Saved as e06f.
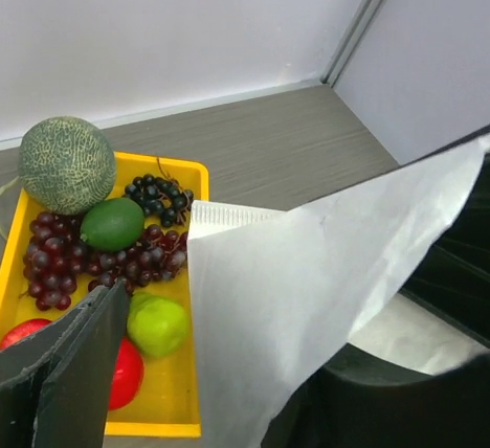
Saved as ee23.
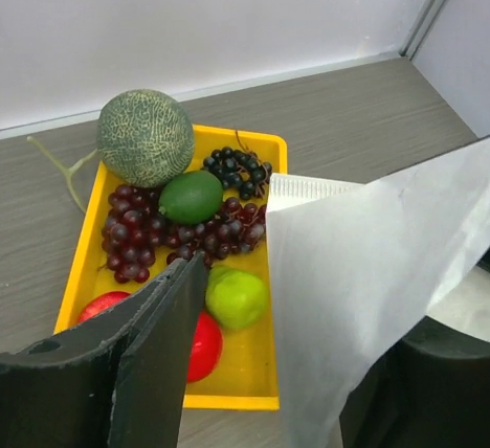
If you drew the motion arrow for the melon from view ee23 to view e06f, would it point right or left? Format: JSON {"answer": "left"}
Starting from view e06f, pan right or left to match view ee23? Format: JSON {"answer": "left"}
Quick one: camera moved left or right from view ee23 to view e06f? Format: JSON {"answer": "right"}
